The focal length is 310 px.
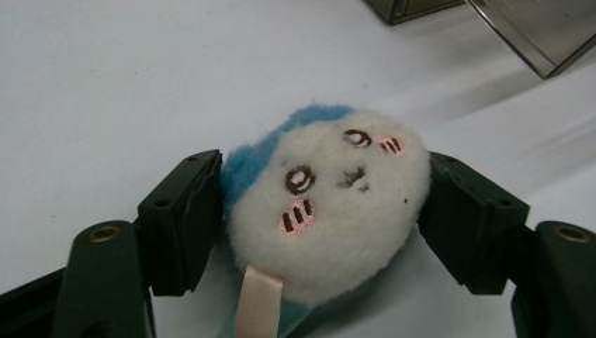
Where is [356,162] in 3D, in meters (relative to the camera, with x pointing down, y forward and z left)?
(-0.002, 0.085, -0.017)

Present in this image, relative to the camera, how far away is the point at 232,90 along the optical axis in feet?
0.45

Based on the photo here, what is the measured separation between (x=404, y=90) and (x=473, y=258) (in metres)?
0.09

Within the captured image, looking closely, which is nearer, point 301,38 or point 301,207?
point 301,207

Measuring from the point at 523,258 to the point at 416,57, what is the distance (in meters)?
0.11

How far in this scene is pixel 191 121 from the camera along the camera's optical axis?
5.05 inches

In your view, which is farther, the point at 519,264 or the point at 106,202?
the point at 106,202

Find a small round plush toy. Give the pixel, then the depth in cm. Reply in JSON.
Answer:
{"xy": [331, 204], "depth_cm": 8.1}

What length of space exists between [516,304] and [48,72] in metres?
0.20

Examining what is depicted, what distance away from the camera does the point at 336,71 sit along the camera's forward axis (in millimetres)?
143

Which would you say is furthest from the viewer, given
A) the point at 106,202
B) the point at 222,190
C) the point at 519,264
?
the point at 106,202

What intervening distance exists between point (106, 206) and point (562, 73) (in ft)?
0.67

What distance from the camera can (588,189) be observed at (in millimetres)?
113

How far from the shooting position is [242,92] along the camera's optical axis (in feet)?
0.45

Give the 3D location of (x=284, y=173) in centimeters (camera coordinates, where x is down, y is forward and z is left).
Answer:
(0.2, 8.7, 0.3)

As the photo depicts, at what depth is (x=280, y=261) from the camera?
0.230 feet

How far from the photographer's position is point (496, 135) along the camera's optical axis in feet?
0.41

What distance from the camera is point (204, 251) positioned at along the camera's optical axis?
8.0cm
